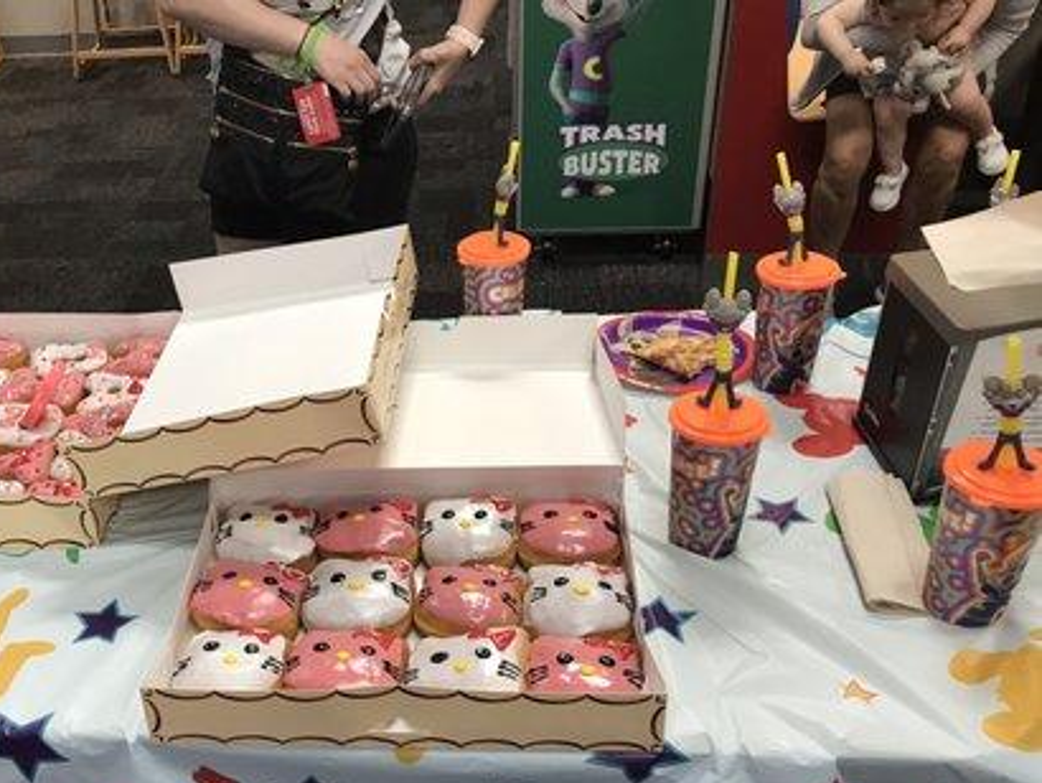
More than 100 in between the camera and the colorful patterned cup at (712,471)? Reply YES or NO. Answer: NO
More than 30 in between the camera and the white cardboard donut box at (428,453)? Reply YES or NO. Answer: YES
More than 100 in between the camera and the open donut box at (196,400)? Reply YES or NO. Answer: NO
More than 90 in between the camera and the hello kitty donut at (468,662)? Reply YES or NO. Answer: NO
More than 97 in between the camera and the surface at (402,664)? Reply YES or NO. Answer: NO
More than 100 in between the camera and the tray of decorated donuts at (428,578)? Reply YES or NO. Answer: NO
